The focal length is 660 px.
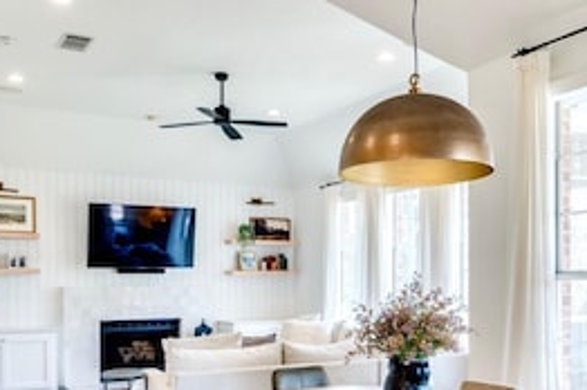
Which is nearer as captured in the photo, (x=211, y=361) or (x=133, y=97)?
(x=211, y=361)

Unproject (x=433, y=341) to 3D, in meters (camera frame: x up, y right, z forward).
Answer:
(-0.56, 0.52, 2.44)

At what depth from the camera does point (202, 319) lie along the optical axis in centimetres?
871

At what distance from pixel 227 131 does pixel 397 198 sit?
2.15 metres

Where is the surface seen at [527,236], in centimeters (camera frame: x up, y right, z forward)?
(-27, 138, 401)

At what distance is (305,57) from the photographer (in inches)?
243

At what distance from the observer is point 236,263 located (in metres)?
9.15

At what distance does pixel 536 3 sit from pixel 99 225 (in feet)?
18.7

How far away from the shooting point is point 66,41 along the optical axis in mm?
5659

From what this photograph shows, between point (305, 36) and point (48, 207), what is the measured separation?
4.05 metres

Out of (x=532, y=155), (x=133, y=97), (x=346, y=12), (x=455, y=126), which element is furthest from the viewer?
(x=133, y=97)

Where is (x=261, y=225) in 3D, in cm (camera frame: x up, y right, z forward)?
(-46, -48, 932)

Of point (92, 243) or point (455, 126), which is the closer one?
point (455, 126)

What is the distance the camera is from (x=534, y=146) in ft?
13.3

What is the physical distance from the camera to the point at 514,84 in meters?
4.35

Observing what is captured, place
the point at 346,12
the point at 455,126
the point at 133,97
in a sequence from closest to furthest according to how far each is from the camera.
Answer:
the point at 455,126, the point at 346,12, the point at 133,97

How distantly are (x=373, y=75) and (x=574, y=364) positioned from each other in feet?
11.8

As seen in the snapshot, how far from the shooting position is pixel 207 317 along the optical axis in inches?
345

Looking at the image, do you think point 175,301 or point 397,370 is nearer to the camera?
point 397,370

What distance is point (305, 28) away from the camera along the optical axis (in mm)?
5474

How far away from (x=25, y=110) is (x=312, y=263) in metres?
4.12

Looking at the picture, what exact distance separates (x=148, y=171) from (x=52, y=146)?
1254mm

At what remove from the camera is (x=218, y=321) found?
8.83 metres
